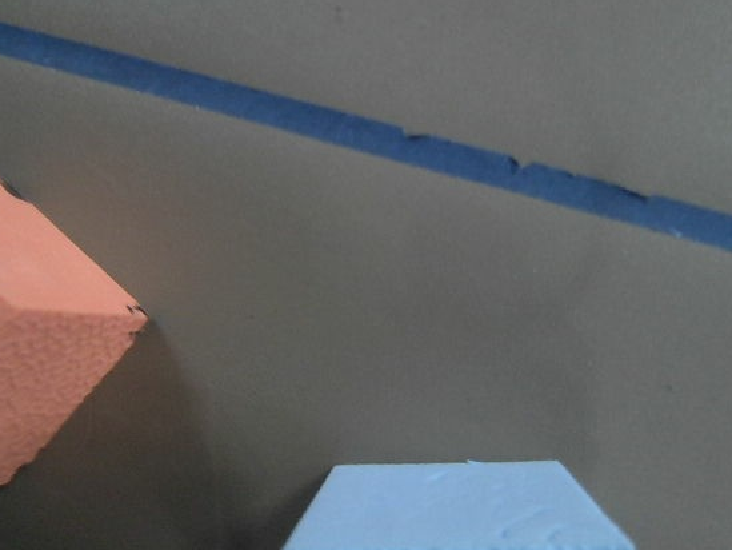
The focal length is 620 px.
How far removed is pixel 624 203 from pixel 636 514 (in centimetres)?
8.2

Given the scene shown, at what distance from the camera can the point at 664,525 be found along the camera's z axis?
160 millimetres

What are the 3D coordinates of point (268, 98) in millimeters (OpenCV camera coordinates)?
(-28, -51, 179)

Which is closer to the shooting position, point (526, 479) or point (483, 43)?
point (526, 479)

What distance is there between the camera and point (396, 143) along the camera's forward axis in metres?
0.17

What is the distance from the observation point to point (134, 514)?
17.2cm

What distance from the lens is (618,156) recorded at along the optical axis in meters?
0.17

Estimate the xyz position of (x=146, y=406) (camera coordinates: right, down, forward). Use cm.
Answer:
(-6.0, 3.6, 17.3)

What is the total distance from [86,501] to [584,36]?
0.619 feet

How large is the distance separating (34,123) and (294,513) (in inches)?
5.30

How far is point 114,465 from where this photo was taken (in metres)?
0.17

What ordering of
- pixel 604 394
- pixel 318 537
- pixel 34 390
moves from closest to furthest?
1. pixel 318 537
2. pixel 34 390
3. pixel 604 394

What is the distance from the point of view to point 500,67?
0.17 meters

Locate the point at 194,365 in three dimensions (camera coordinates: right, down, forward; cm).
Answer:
(-4.8, 2.5, 17.4)

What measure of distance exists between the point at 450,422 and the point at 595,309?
5.0 centimetres

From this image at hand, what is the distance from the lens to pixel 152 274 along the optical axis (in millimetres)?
177

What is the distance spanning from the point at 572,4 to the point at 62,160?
0.503 feet

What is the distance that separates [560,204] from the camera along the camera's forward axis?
169 mm

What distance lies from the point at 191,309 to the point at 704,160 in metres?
0.15

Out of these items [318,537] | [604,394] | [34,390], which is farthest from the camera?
[604,394]

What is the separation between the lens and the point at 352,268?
17.3 cm

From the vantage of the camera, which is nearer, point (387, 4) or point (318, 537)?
point (318, 537)

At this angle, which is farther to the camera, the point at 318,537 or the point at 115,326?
the point at 115,326
